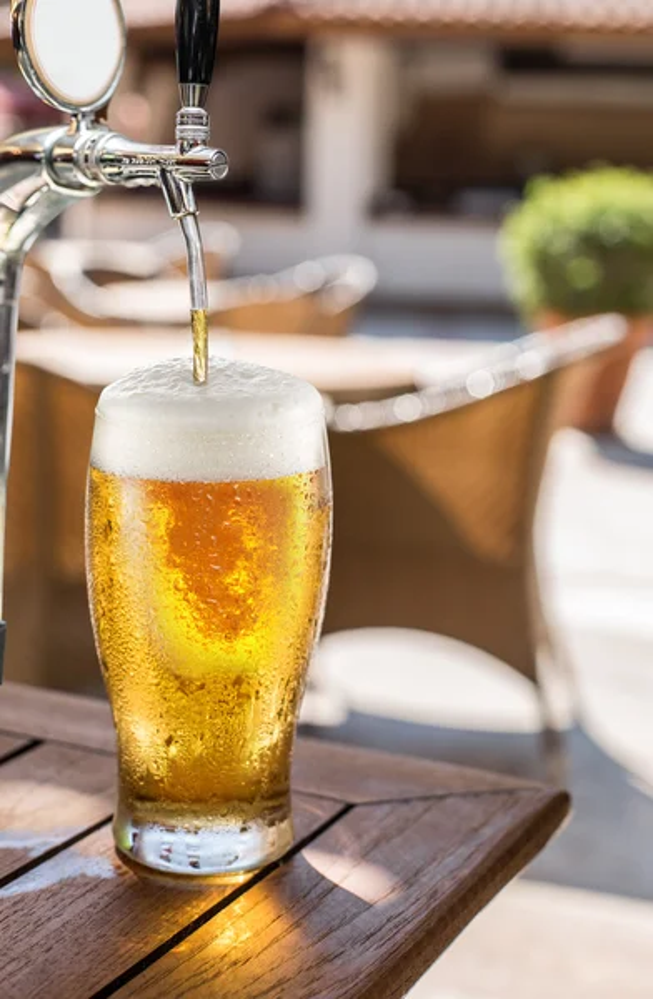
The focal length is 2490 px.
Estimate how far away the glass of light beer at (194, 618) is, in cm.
83.3
